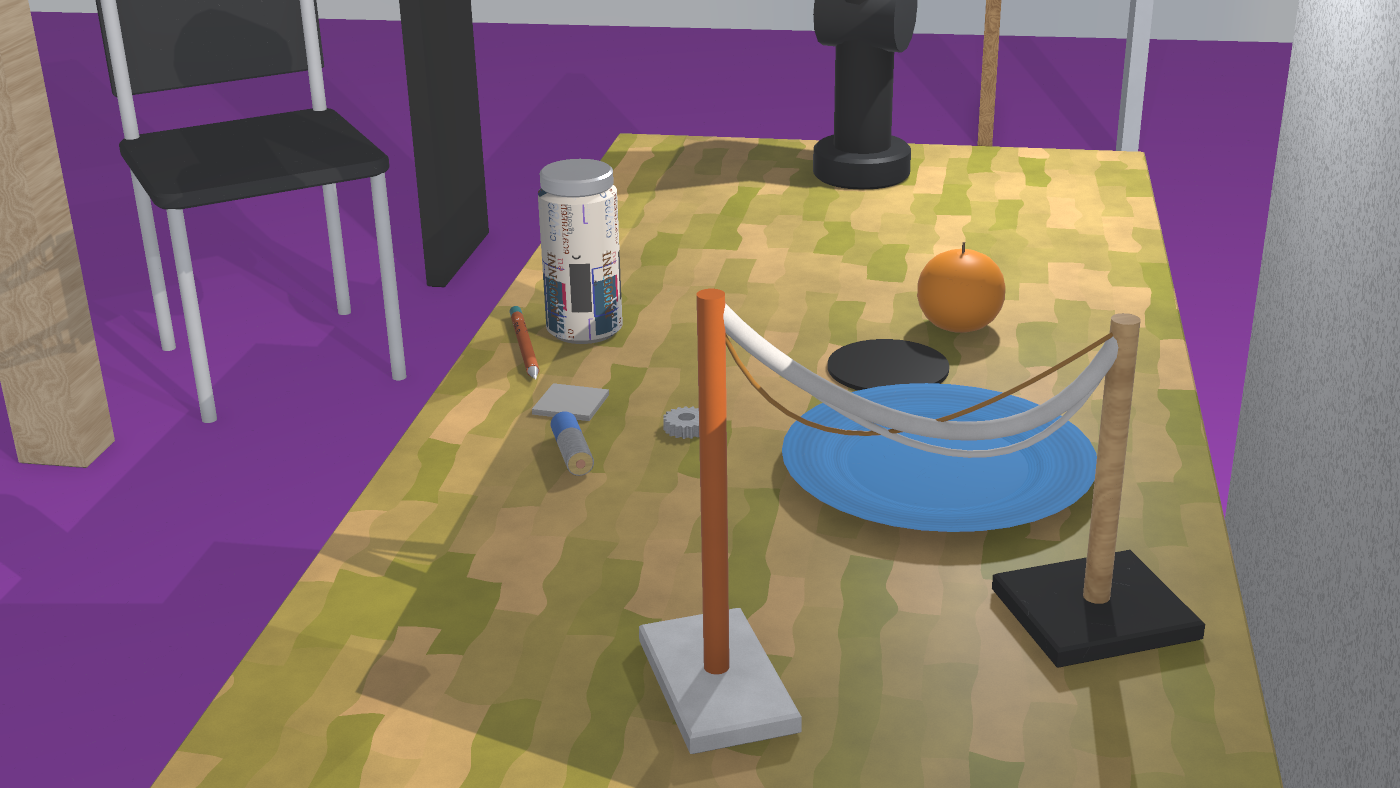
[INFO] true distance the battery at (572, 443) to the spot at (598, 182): 0.27 metres
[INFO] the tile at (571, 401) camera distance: 1.35 metres
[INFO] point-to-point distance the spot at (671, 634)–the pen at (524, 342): 0.48 metres
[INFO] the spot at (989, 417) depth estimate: 1.31 metres
